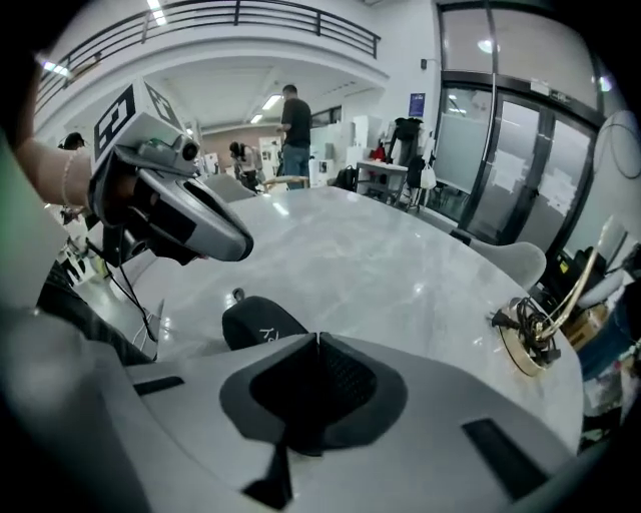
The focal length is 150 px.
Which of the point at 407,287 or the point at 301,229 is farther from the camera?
the point at 301,229

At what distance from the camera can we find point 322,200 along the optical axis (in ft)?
1.75

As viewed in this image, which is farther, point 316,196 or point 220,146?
point 220,146

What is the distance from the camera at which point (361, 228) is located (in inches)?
14.45

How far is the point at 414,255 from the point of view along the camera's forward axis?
28.5cm

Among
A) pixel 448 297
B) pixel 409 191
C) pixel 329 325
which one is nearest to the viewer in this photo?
pixel 329 325

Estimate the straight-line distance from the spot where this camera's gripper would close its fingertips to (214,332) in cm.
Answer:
14.4

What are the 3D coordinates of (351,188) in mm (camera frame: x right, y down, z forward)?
(475, -1107, 2172)

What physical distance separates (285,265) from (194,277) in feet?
0.58

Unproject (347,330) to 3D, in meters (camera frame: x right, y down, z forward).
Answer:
(0.032, 0.084, 0.171)

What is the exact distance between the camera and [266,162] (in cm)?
523.7

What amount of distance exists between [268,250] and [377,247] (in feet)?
0.73

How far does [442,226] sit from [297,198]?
103.66 inches

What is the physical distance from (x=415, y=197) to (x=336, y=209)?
2.67m

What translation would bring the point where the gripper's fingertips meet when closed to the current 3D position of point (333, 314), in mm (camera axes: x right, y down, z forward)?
(24, 16, 82)

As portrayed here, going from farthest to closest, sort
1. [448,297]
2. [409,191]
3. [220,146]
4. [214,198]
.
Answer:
[220,146]
[409,191]
[448,297]
[214,198]

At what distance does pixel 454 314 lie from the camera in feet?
0.58

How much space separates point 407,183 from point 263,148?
5.31 m

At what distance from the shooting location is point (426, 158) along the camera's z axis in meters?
1.75

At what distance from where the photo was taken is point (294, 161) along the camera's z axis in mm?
1667

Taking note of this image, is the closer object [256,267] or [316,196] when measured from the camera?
[256,267]

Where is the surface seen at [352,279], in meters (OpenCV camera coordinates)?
(0.051, 0.029, 0.235)

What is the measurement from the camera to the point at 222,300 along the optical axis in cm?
20.0

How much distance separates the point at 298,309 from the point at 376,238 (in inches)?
9.32

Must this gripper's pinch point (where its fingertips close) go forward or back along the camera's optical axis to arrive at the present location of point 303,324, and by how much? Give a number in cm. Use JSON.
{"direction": "forward", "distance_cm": 7.1}

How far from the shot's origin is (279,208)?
1.543 ft

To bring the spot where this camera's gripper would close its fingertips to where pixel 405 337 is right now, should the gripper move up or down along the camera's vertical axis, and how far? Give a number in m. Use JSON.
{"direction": "down", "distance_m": 0.041}
